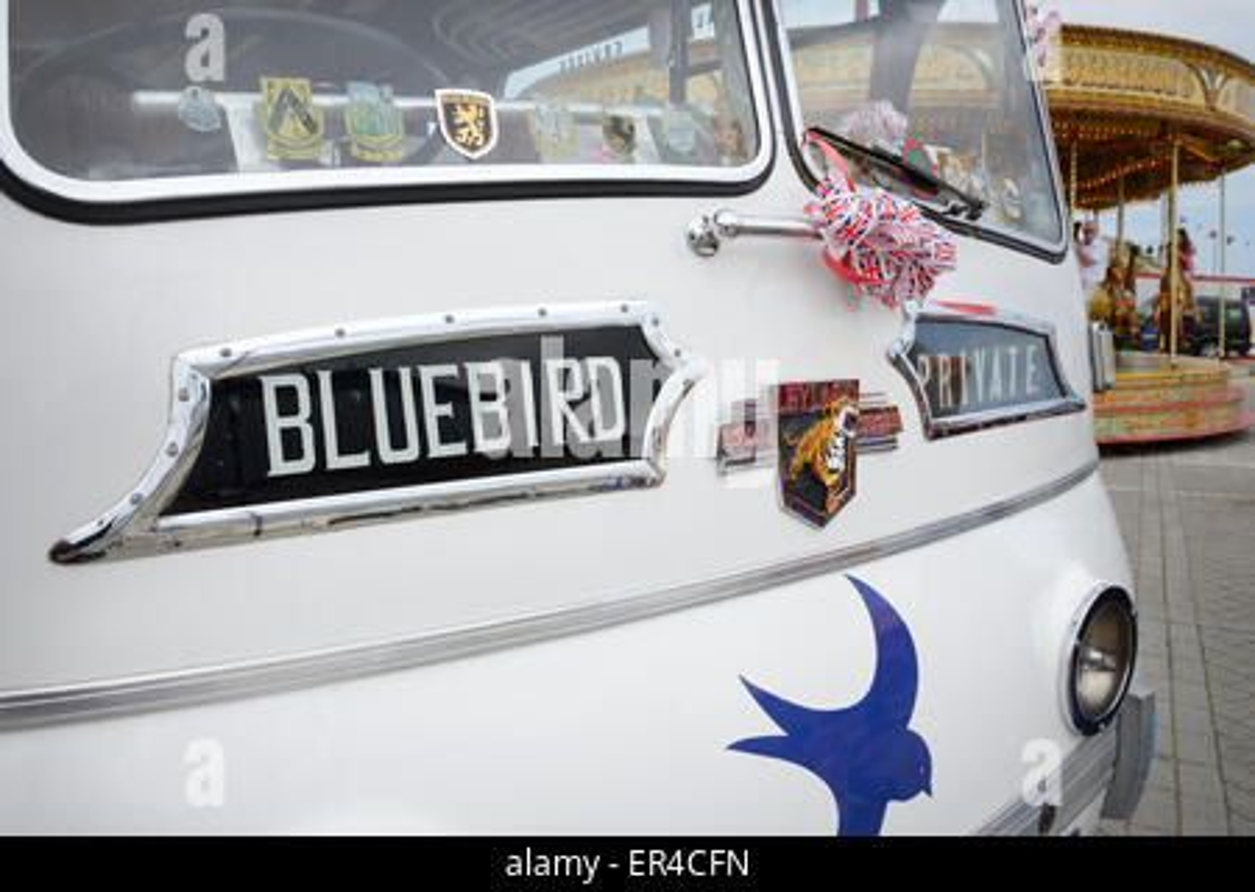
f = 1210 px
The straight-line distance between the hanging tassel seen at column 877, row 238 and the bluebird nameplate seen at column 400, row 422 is 0.72 metres.
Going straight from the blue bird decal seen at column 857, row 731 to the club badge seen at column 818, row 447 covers 0.39 metres.
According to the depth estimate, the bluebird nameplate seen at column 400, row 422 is 1.38 metres from the camera.
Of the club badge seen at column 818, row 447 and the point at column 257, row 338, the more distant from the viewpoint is the club badge seen at column 818, row 447.
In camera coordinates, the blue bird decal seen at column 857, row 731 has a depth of 1.61 metres.
